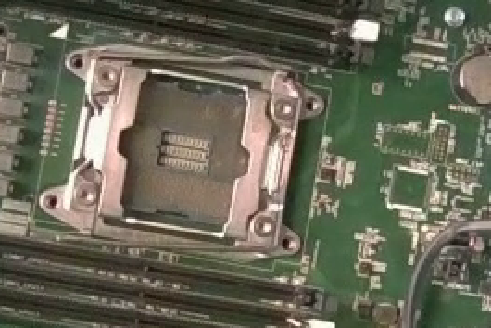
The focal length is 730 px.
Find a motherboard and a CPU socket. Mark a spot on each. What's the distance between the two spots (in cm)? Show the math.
Motherboard: at (134, 162), depth ≈ 28.6 cm
CPU socket: at (188, 136), depth ≈ 28.9 cm
Difference in the image plane ≈ 2.3 cm
Depth difference = 28.9 - 28.6 = 0.3 cm
Total distance = sqrt(difference in the image plane^2 + depth difference^2) = sqrt(2.3^2 + 0.3^2) = 2.3 cm
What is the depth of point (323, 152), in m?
0.294
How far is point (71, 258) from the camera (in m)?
0.284
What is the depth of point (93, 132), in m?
0.285
